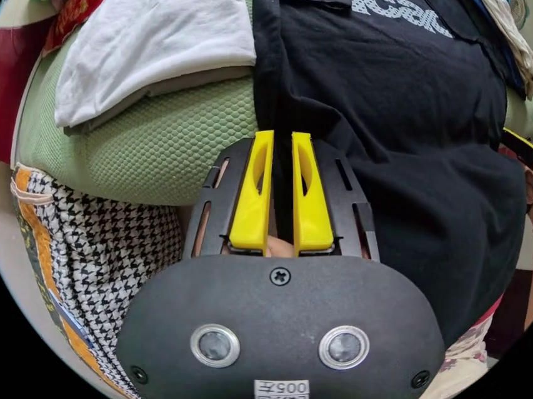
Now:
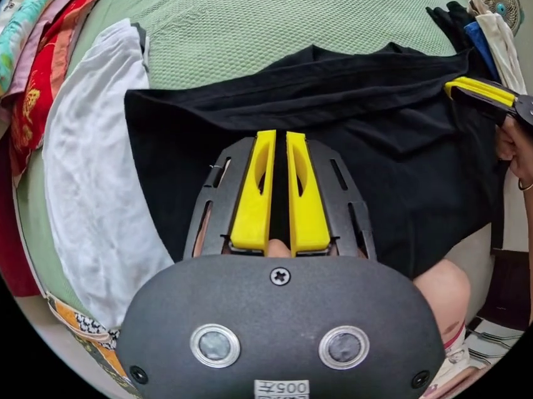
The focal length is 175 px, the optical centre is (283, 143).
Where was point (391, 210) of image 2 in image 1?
[400, 37]
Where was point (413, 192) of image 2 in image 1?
[418, 37]
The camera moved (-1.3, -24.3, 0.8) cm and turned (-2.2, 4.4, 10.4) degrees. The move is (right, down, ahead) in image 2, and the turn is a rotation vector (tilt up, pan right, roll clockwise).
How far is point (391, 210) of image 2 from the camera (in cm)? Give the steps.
In image 1: (400, 37)
Lens distortion: too large to triangulate
Estimated depth ≈ 16.9 cm
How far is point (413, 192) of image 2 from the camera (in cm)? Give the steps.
In image 1: (418, 37)
Lens distortion: too large to triangulate
Estimated depth ≈ 17.4 cm
